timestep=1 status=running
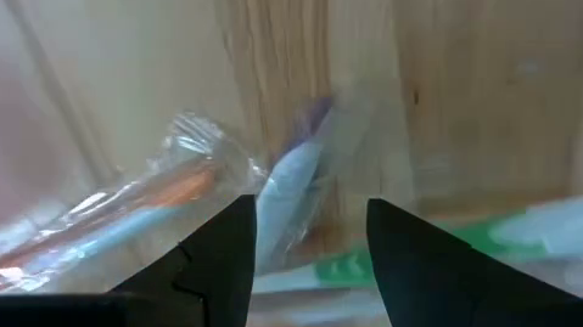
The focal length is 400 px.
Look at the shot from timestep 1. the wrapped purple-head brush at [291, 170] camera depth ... 116 millimetres
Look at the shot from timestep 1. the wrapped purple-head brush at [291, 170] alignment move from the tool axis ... Left by 6 millimetres, up by 8 millimetres
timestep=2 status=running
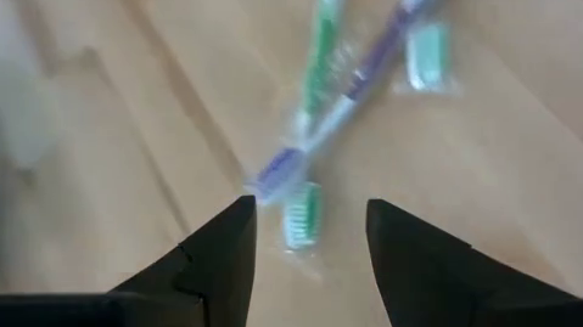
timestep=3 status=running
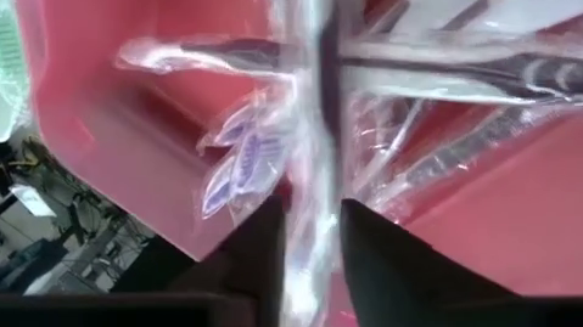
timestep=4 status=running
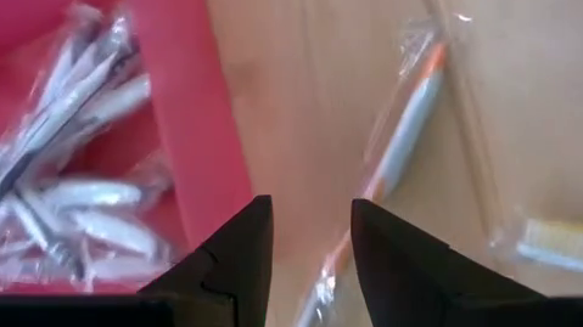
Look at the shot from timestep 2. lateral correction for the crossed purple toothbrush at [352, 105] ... Right
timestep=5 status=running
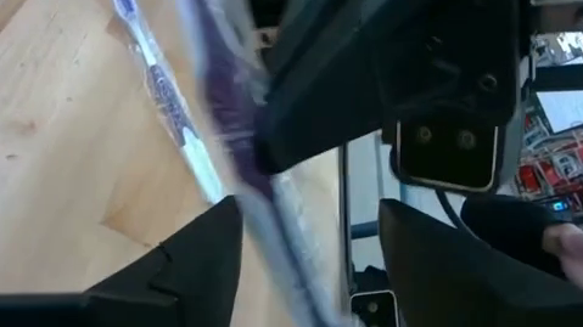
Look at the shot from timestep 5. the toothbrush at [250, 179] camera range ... 88 millimetres
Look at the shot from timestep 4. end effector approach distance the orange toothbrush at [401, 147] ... 68 millimetres
